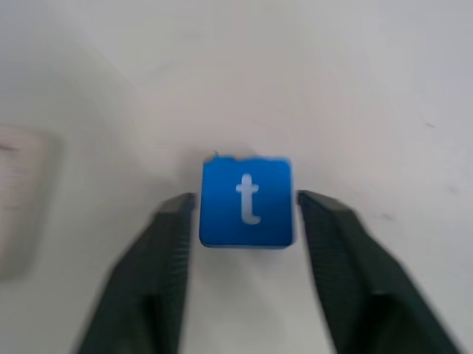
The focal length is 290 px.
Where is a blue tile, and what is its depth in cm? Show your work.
Pixel: (247, 193)
Opposite edges: (201, 201), (291, 203)
Size in pixels = √((291 − 201)² + (203 − 201)²) = 90 px
True size ≈ 3.2 cm
Distance = focal length × true size ÷ size in pixels = 290 × 3.2 ÷ 90 = 10.3 cm
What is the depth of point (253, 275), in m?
0.10
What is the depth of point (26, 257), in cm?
11.2
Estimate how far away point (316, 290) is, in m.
0.08
